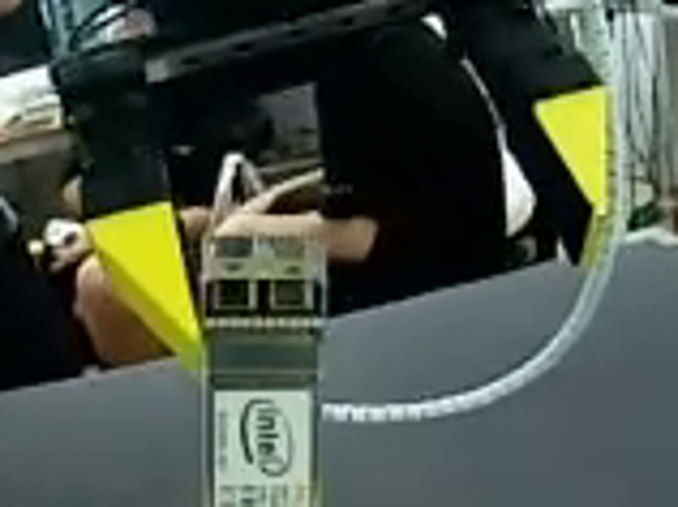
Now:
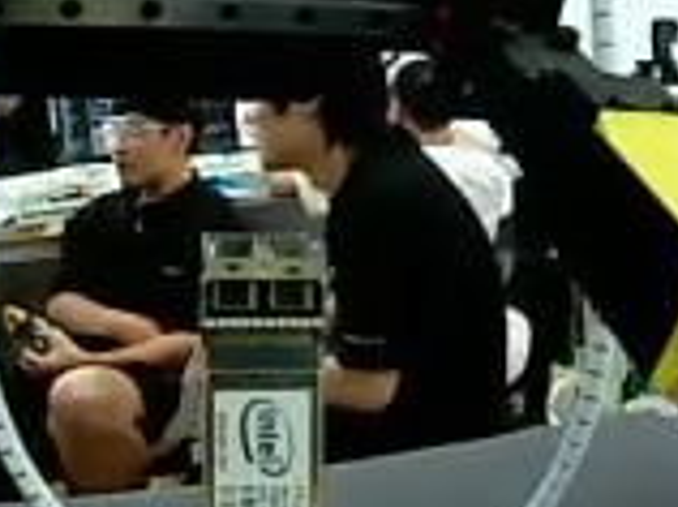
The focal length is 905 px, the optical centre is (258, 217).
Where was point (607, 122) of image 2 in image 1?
moved
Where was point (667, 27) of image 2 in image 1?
out of view
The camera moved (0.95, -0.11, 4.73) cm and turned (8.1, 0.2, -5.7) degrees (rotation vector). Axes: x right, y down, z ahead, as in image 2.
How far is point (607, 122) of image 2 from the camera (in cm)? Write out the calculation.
Match in image 1: it moved, so can't triangulate
Depth by eye ≈ 12.7 cm
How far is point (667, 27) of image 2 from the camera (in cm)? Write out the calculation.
Match in image 1: out of view, so can't triangulate
Depth by eye ≈ 221.6 cm
